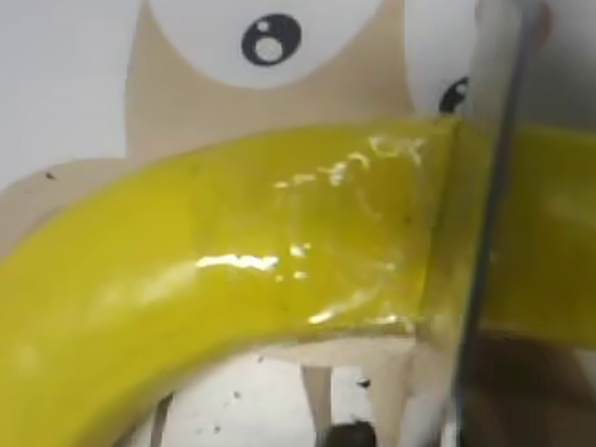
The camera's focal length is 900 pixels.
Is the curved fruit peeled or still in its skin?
Still in its skin
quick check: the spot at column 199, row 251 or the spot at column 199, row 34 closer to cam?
the spot at column 199, row 251
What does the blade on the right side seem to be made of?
Shiny metal, possibly steel
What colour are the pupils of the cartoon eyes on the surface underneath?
Black with white highlights
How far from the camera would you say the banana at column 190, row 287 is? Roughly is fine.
113 mm
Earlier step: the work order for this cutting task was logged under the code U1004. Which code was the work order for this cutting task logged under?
The work order was logged under the code U1004.
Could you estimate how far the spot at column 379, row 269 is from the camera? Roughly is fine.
111 mm
